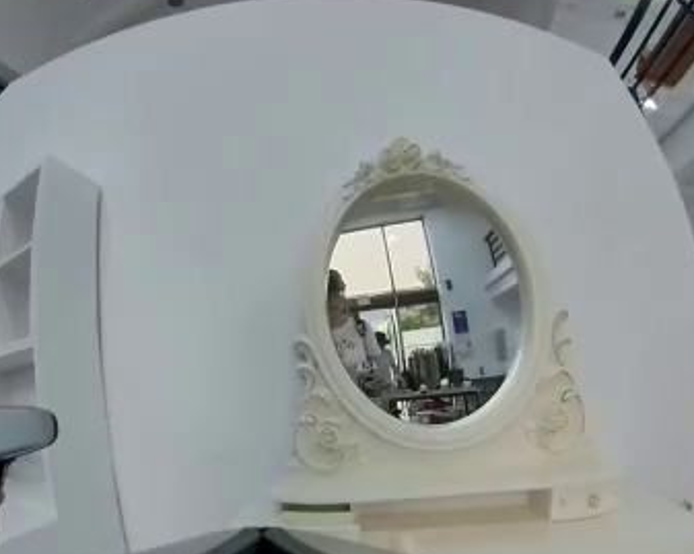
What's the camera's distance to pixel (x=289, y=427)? It's about 688mm away.
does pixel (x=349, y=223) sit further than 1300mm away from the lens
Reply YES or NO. NO
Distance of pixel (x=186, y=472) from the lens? 666mm or so.
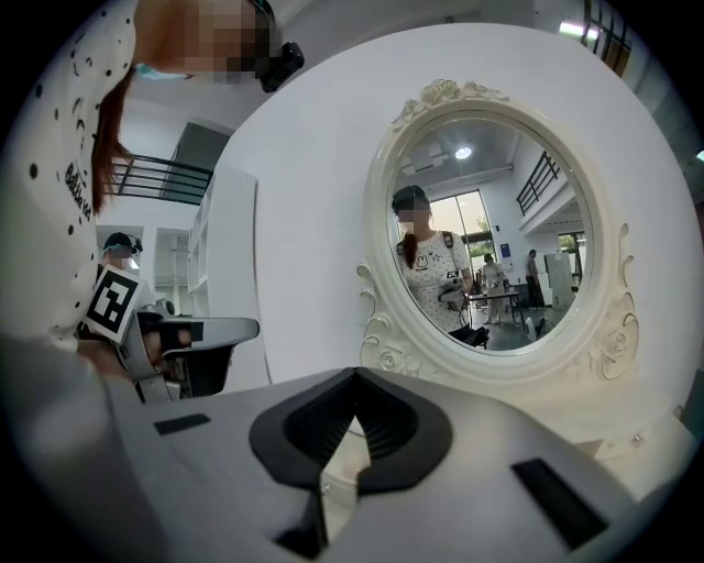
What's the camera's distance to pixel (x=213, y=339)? It's about 127mm away.
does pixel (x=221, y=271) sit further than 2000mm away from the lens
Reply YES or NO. NO
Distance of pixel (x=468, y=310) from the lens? 309mm or so.
